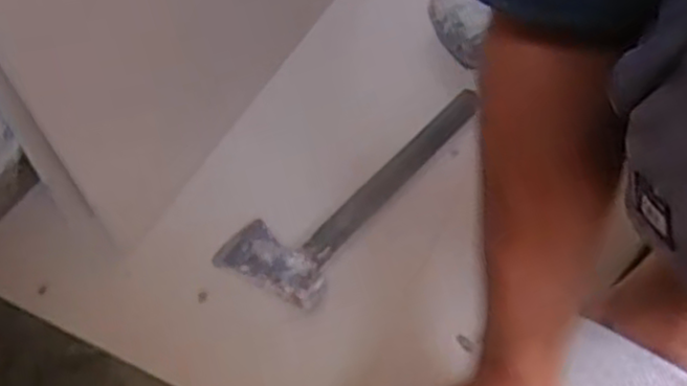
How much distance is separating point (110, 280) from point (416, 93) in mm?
359

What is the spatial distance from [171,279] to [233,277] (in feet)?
0.171

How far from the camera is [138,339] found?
0.556 m

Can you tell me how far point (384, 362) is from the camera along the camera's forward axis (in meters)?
0.543

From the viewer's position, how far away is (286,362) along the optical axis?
54.3 centimetres

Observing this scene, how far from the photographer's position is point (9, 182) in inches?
24.26

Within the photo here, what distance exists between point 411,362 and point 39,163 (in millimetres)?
331

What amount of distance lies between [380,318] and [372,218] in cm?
8.8

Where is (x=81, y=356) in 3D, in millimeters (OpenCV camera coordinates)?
(-201, 124, 554)

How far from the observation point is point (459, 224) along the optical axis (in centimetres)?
61.4

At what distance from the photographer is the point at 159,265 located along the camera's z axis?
0.615 m

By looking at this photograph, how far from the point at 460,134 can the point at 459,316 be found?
0.191m

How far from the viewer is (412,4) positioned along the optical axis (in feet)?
2.710

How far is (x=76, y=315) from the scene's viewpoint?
0.573 metres

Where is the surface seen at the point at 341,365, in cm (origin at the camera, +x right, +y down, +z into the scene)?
(-0.4, 12.2, 54.3)

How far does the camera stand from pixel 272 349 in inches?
21.59

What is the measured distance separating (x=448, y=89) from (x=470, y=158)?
0.125 m

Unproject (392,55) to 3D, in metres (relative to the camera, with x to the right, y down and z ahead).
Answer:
(0.049, -0.146, 0.782)
